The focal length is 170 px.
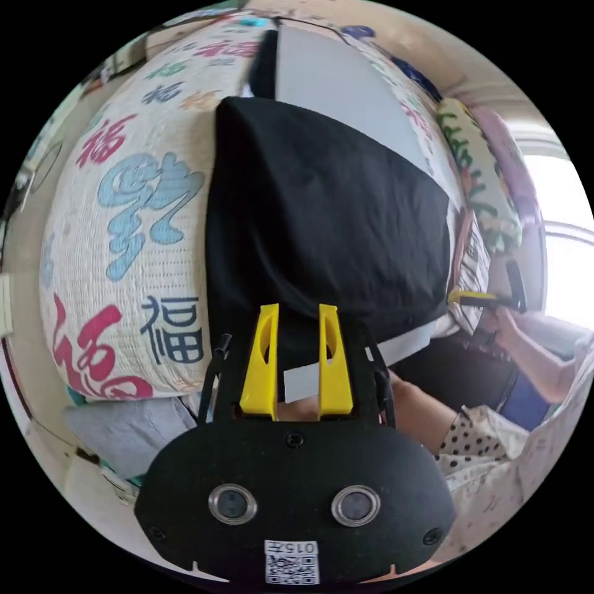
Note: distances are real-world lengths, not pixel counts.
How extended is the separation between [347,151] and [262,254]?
0.905 ft

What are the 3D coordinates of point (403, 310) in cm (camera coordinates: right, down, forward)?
(24.1, 1.8, 36.0)

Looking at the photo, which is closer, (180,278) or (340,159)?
(180,278)

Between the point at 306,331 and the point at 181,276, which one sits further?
the point at 306,331

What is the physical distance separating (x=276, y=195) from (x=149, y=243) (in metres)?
0.195

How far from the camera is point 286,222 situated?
232mm

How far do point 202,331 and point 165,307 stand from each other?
0.203ft

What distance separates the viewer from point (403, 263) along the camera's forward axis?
13.70 inches

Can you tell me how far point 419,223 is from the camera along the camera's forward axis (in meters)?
0.378

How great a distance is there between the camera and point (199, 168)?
0.615 ft

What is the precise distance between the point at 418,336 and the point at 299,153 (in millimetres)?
525

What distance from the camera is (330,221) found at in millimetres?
262

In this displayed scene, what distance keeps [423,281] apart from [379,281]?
185mm

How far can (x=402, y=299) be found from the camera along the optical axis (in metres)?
0.354

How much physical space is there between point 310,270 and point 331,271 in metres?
0.039

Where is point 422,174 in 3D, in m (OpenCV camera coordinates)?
(0.387, -0.404, 0.369)

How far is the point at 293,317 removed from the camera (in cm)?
25.8

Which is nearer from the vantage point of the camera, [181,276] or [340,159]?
[181,276]

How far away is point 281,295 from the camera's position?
0.243 metres

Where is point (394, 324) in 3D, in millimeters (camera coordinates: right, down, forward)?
(215, 48, 356)

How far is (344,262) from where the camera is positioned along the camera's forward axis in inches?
10.97
